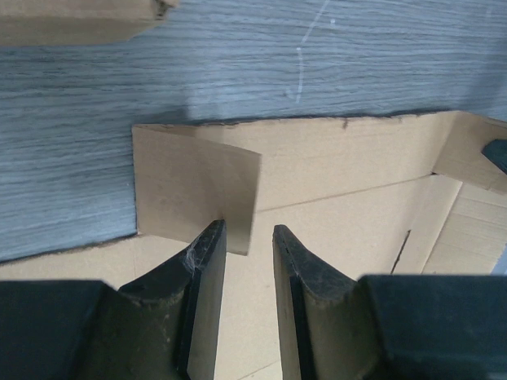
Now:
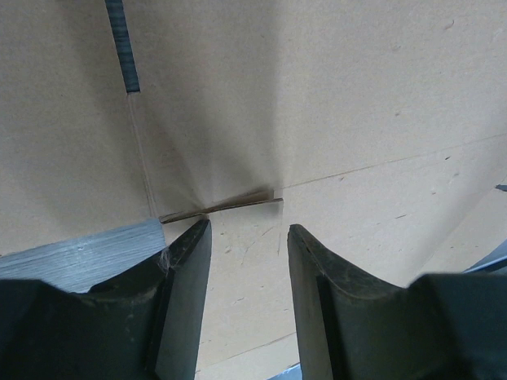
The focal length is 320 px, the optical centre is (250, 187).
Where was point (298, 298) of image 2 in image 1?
on the gripper
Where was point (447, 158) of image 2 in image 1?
hidden
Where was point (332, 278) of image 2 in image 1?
on the gripper
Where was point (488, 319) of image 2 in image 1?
on the gripper
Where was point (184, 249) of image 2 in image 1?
on the gripper
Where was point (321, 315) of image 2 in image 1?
on the gripper
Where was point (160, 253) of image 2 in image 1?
on the gripper
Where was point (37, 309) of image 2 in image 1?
on the gripper
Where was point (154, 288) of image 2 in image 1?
on the gripper
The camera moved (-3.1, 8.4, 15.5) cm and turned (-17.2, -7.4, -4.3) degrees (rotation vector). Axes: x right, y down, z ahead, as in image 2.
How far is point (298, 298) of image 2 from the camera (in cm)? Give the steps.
In image 1: it moves with the camera, so can't triangulate
Depth ≈ 11.4 cm
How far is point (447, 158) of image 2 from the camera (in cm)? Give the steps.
In image 1: hidden, so can't triangulate
Depth ≈ 19.1 cm
